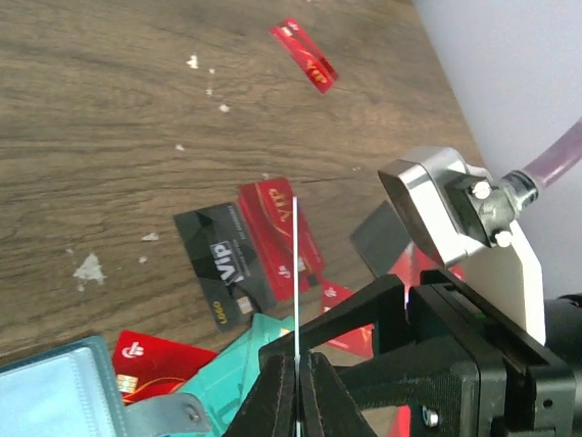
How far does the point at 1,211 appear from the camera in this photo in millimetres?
211

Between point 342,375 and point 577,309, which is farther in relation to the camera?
point 577,309

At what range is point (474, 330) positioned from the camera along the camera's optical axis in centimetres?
14.3

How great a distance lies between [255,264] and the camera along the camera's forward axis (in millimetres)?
299

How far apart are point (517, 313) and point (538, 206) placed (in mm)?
591

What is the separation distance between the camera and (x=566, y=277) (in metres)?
0.619

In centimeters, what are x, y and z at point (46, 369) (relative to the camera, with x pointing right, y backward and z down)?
(-11.6, -18.6, 7.1)

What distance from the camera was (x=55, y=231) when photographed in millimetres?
224

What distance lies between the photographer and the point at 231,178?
1.034 ft

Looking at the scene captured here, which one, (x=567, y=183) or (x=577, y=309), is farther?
(x=567, y=183)

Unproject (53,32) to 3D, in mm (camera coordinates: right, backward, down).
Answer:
(-157, -268, -123)

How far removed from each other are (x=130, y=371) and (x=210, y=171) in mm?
151

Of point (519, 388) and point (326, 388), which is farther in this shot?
point (519, 388)

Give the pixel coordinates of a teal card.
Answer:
[254, 352]

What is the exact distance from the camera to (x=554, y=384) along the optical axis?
116 mm

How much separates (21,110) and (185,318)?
0.514 ft

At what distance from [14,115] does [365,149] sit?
12.73 inches

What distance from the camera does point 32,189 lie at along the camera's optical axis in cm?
22.4
